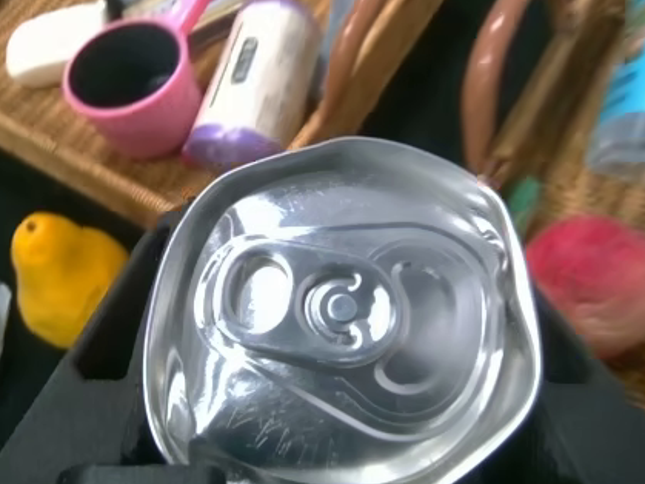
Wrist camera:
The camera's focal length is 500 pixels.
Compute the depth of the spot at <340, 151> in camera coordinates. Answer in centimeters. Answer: 10.1 centimeters
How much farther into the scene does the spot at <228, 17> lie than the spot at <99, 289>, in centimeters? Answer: 11.3 centimeters
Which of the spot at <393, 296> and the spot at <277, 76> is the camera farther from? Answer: The spot at <277, 76>
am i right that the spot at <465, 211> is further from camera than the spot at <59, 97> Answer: No
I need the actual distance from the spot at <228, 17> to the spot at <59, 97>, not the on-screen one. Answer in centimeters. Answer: 15.8 centimeters
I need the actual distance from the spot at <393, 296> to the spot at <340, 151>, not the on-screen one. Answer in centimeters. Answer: 3.1 centimeters
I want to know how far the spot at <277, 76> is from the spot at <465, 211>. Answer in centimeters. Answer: 23.9 centimeters
